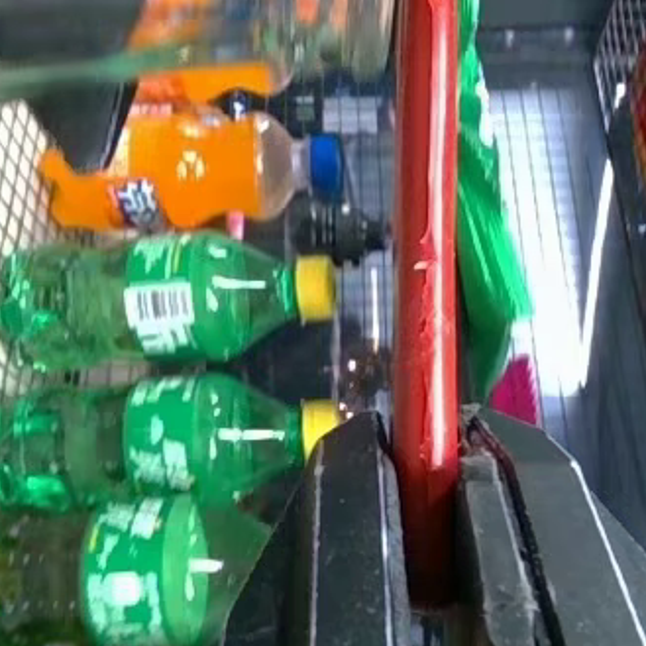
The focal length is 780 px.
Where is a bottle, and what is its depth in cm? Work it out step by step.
Position in the image: (171, 297)
Edge pixels: (159, 236), (165, 360)
Apparent size = √((165 − 159)² + (360 − 236)²) = 124 px
Actual size ≈ 5.6 cm
Depth = focal length × actual size ÷ apparent size = 780 × 5.6 ÷ 124 = 35.2 cm
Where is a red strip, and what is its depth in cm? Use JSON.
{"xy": [429, 12], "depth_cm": 8.8}
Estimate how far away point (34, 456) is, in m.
0.333
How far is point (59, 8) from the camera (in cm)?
10.6
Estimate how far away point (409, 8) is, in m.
0.089
